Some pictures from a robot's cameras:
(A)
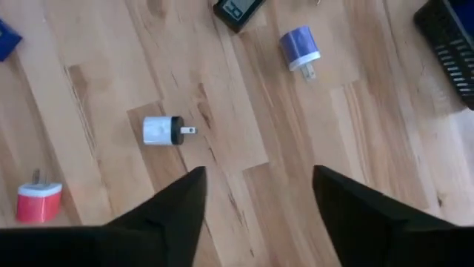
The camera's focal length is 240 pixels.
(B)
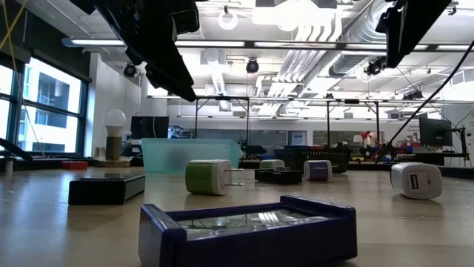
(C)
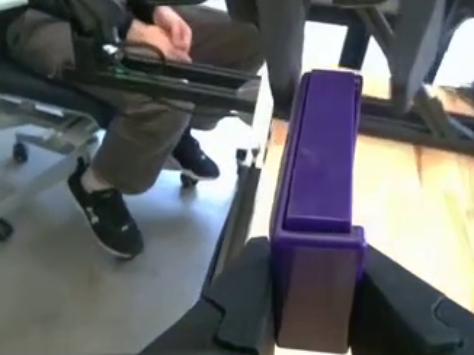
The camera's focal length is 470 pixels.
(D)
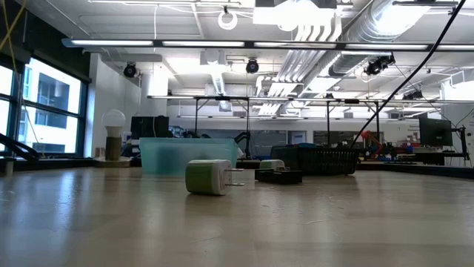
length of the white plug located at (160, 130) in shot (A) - 2.1 inches
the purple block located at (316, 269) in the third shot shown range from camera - 3.2 inches
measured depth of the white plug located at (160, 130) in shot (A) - 9.2 inches
